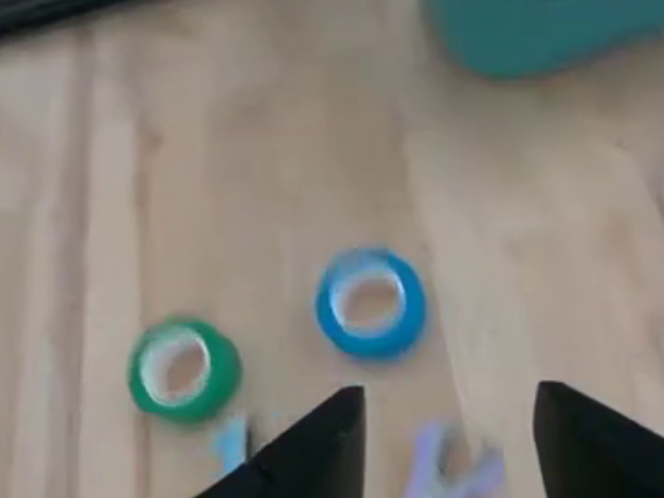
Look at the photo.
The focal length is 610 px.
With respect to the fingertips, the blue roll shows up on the left side of the frame.
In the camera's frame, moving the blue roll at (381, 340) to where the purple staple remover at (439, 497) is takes 0.03 metres to the right, 0.08 metres down and 0.03 metres back.
